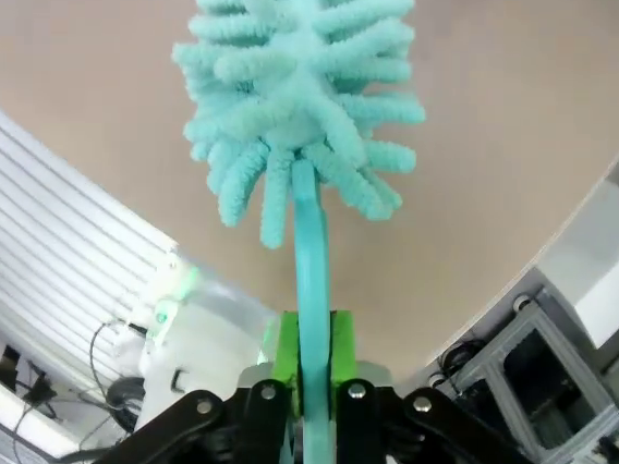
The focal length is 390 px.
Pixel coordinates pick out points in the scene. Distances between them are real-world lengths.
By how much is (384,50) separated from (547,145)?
29.8cm

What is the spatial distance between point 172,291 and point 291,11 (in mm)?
494

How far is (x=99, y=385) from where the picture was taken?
610mm

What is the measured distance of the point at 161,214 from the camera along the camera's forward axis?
0.342 meters

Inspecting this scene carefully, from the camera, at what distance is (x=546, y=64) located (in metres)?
0.288

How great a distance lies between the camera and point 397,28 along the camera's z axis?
0.099 m

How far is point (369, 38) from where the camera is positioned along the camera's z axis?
9.9 cm

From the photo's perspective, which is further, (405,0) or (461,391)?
(461,391)

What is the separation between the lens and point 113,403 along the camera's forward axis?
2.024 ft

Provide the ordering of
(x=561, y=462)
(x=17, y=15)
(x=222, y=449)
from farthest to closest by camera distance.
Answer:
(x=561, y=462) → (x=17, y=15) → (x=222, y=449)

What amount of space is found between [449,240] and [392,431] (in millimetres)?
289

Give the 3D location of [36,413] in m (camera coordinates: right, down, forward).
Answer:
(-0.495, 0.326, 0.537)

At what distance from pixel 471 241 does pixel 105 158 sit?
0.350 metres

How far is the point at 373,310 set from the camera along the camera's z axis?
0.387 meters

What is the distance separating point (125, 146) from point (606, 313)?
1.296m

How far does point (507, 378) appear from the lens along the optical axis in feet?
4.274

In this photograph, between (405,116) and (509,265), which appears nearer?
(405,116)

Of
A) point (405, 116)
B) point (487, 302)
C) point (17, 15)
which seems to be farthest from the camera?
point (487, 302)

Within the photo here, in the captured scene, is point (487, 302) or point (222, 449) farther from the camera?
point (487, 302)

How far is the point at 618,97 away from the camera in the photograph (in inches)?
11.62

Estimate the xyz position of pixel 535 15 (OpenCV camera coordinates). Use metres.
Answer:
(0.199, -0.192, 0.270)

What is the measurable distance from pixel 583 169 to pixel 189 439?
0.407 meters

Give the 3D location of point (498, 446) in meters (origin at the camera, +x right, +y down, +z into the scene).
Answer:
(0.046, 0.052, 0.078)
